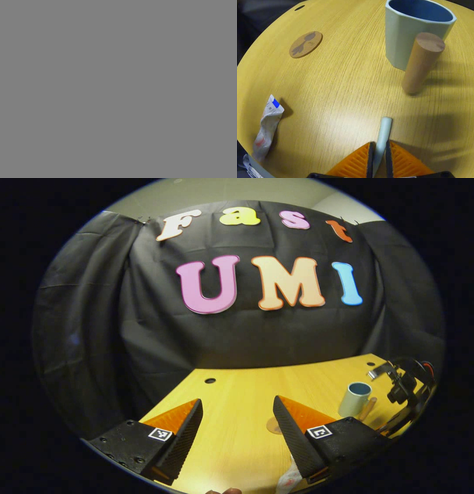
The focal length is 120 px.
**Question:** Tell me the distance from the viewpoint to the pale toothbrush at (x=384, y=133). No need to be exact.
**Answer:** Roughly 13 centimetres.

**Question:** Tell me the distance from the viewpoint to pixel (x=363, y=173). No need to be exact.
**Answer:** Roughly 8 centimetres.

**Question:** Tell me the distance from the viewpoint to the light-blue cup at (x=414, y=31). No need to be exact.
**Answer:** Roughly 9 centimetres.

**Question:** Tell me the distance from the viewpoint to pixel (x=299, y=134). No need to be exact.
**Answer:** Roughly 17 centimetres.

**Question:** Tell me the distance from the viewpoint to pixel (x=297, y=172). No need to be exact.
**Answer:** Roughly 14 centimetres.

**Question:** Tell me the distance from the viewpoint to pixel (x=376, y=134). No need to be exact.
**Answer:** Roughly 14 centimetres.

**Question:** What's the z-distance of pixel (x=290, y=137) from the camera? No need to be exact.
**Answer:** Roughly 17 centimetres.

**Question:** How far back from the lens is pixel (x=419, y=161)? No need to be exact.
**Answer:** Roughly 8 centimetres.

